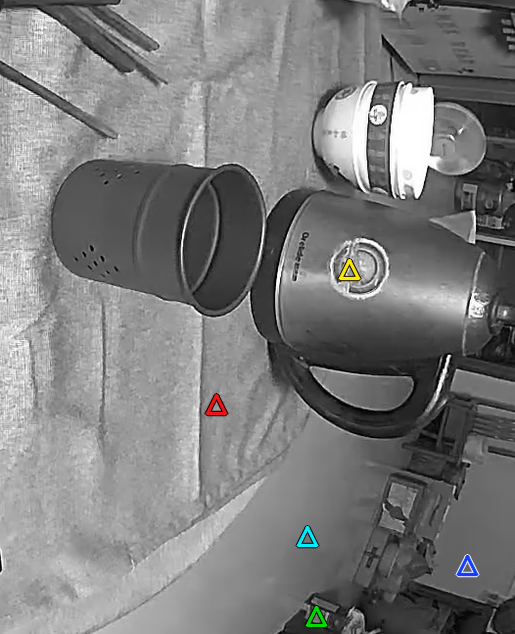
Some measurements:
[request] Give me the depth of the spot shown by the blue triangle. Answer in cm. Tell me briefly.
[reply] Maybe 448 centimetres.
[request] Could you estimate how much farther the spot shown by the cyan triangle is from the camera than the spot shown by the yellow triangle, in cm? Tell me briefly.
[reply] Just about 234 centimetres.
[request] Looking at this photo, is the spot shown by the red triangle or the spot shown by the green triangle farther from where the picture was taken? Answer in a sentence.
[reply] The spot shown by the green triangle sits farther back.
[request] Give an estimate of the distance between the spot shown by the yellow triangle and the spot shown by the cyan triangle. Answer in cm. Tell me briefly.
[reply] Around 261 centimetres, point to point.
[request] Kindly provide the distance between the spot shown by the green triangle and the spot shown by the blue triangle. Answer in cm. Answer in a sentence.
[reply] It's about 200 centimetres.
